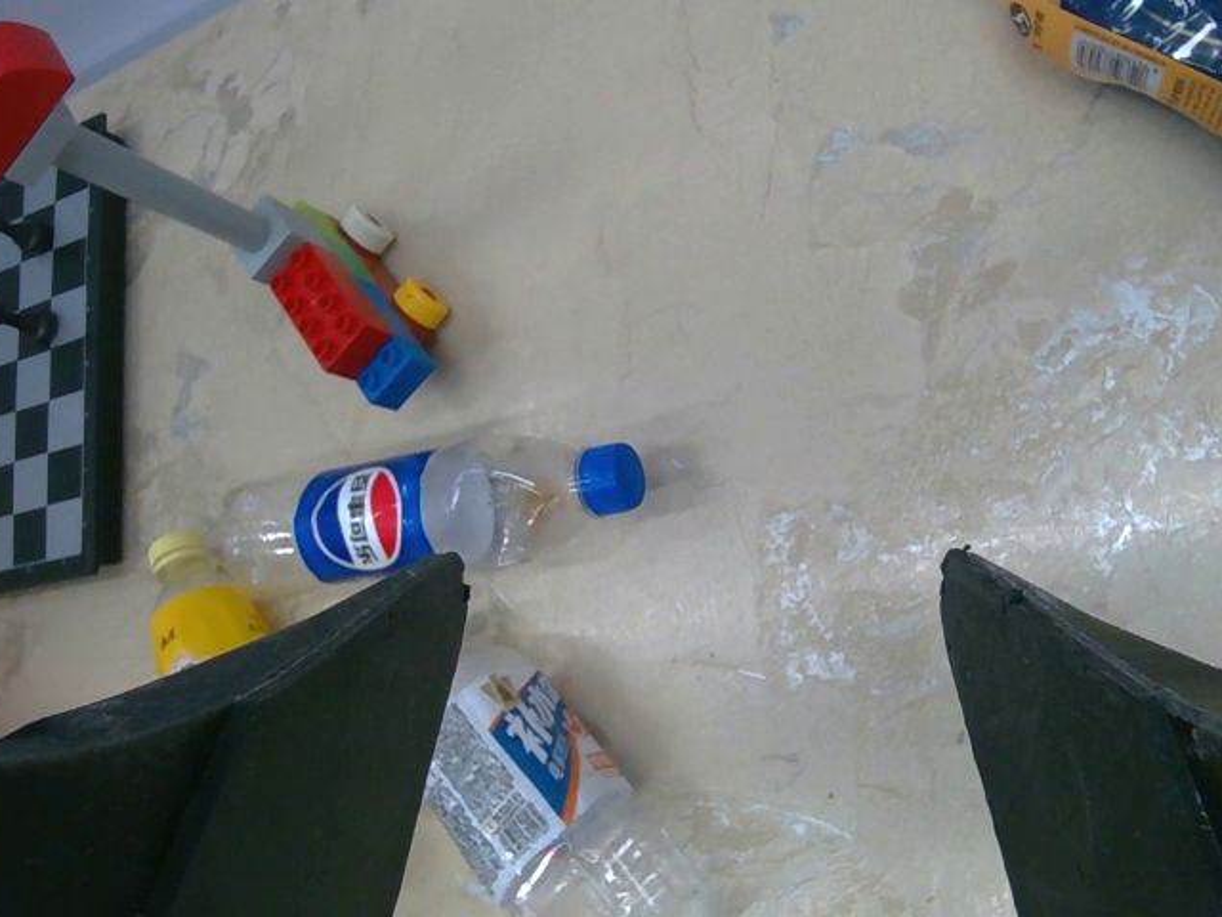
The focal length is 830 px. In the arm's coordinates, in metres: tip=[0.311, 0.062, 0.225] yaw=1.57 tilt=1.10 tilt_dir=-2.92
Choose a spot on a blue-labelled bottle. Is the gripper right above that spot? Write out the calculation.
Blue-labelled bottle: at (489, 497)
Spot straight below the gripper: (910, 646)
Error right in the image ≈ -0.163 m
Error up in the image ≈ 0.063 m
Image right, in the arm's axes = (cos(yaw), sin(yaw)) = (cos(1.57), sin(1.57)) = (0.001, 1.000)
Image up, in the arm's axes = (-sin(yaw), cos(yaw)) = (-1.000, 0.001)
Move = error right × image right + error up × image up = -0.163 × (0.001, 1.000) + 0.063 × (-1.000, 0.001) = (-0.063, -0.163) m
Target = tip + move = (0.311, 0.062) + (-0.063, -0.163) = (0.248, -0.101) m
Length of the move = √((-0.063)² + (-0.163)²) = 0.175 m
Lined up (within 0.02 m)? 0.175 ≥ 0.02, so no
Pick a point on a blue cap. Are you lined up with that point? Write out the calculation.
Blue cap: at (613, 482)
Spot straight below the gripper: (910, 646)
Error right in the image ≈ -0.108 m
Error up in the image ≈ 0.067 m
Image right, in the arm's axes = (cos(yaw), sin(yaw)) = (cos(1.57), sin(1.57)) = (0.001, 1.000)
Image up, in the arm's axes = (-sin(yaw), cos(yaw)) = (-1.000, 0.001)
Move = error right × image right + error up × image up = -0.108 × (0.001, 1.000) + 0.067 × (-1.000, 0.001) = (-0.067, -0.108) m
Target = tip + move = (0.311, 0.062) + (-0.067, -0.108) = (0.244, -0.046) m
Length of the move = √((-0.067)² + (-0.108)²) = 0.127 m
Lined up (within 0.02 m)? 0.127 ≥ 0.02, so no
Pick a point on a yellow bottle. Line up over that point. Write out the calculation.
Yellow bottle: at (209, 619)
Spot straight below the gripper: (910, 646)
Error right in the image ≈ -0.354 m
Error up in the image ≈ 0.017 m
Image right, in the arm's axes = (cos(yaw), sin(yaw)) = (cos(1.57), sin(1.57)) = (0.001, 1.000)
Image up, in the arm's axes = (-sin(yaw), cos(yaw)) = (-1.000, 0.001)
Move = error right × image right + error up × image up = -0.354 × (0.001, 1.000) + 0.017 × (-1.000, 0.001) = (-0.017, -0.354) m
Target = tip + move = (0.311, 0.062) + (-0.017, -0.354) = (0.294, -0.292) m
Length of the move = √((-0.017)² + (-0.354)²) = 0.354 m
Lined up to begin with (within 0.02 m)? 0.354 ≥ 0.02, so no
